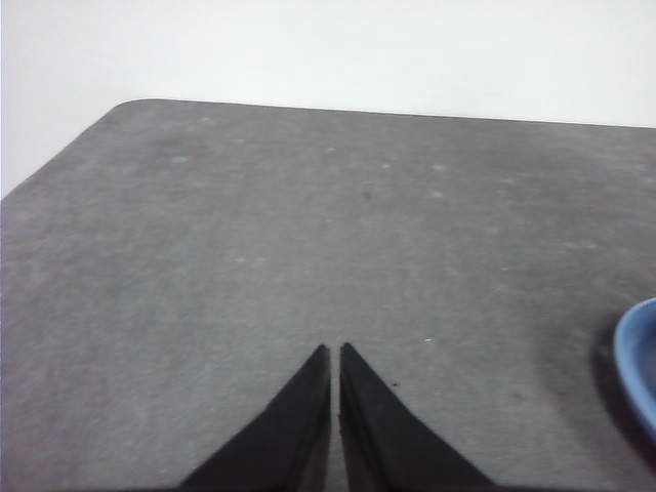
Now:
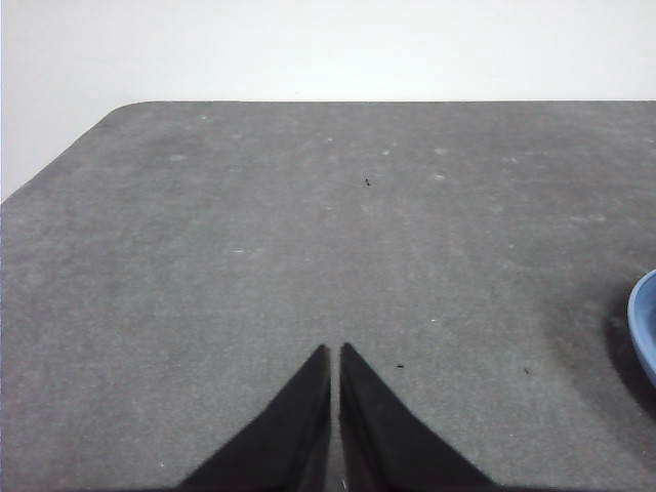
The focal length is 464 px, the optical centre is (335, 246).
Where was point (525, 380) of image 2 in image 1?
[515, 405]
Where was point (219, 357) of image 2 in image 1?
[220, 366]
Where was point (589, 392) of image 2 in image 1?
[575, 418]
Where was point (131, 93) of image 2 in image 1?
[135, 90]
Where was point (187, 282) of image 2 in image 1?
[188, 288]
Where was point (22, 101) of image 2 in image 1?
[23, 91]
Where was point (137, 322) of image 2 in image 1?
[139, 327]
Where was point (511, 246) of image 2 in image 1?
[505, 269]
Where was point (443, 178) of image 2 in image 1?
[441, 196]
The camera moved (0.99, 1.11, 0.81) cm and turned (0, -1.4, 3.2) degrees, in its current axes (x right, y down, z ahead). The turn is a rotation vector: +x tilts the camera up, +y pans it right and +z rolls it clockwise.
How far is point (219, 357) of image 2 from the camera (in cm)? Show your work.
Match in image 1: (220, 366)
Lens distortion: small
With the camera's turn undone = (220, 366) rotated by (0, 1.4, -3.2) degrees = (239, 371)
Parallax in x = 239 − 219 = 20 px
Pixels from centre = 239 − 335 = -96 px
Depth = (focal length × move right − pixels from centre × move ahead) ÷ parallax = (464 × 0.99 − (-96) × 0.81) ÷ 20 = (459.36 − (-77.76)) ÷ 20 = 537.12 ÷ 20 = 26.9 cm
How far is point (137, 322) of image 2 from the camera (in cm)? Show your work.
Match in image 1: (139, 327)
Lens distortion: small
With the camera's turn undone = (139, 327) rotated by (0, 1.4, -3.2) degrees = (157, 337)
Parallax in x = 157 − 137 = 20 px
Pixels from centre = 157 − 335 = -178 px
Depth = (focal length × move right − pixels from centre × move ahead) ÷ parallax = (464 × 0.99 − (-178) × 0.81) ÷ 20 = (459.36 − (-144.18)) ÷ 20 = 603.54 ÷ 20 = 30.2 cm
